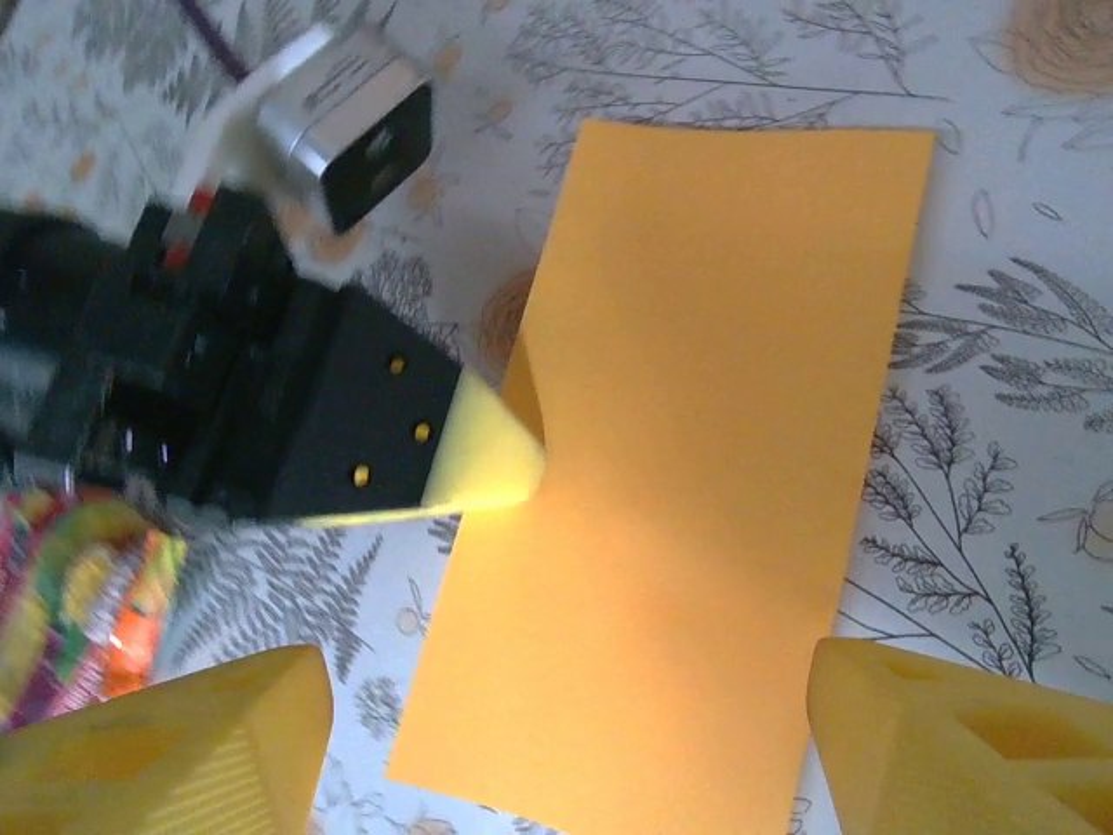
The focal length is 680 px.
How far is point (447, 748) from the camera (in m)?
0.201
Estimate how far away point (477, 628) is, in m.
0.206
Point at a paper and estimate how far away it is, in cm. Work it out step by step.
Pixel: (632, 618)
Opposite edges: (544, 436), (856, 508)
Apparent size = sqrt((856 - 544)**2 + (508 - 436)**2) = 320 px
Real size ~ 9.1 cm
Distance = focal length * real size / apparent size = 680 * 9.1 / 320 = 19.3 cm
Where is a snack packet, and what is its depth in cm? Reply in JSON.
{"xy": [91, 573], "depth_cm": 24.9}
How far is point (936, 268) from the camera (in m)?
0.175
